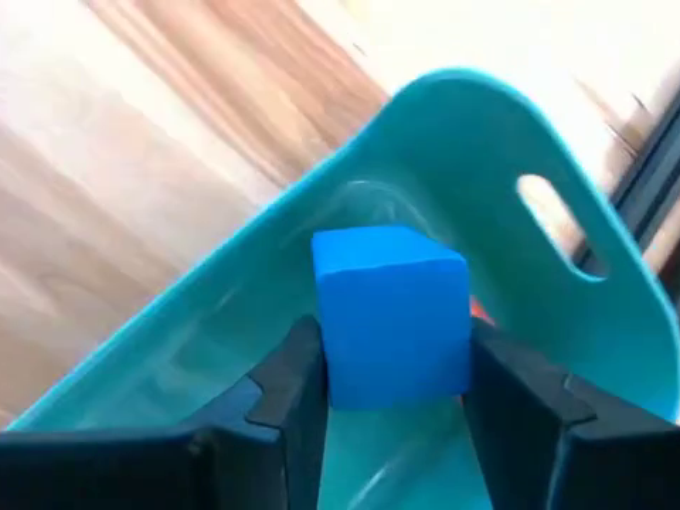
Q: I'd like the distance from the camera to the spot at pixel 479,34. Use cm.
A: 21.6 cm.
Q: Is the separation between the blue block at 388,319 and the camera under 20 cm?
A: Yes.
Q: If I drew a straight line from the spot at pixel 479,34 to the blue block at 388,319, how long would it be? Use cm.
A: 18.1 cm.
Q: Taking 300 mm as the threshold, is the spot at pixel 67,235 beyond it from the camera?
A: No.
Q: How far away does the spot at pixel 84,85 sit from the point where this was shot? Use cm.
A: 16.9 cm.
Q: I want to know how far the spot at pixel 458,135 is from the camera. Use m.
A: 0.154 m.
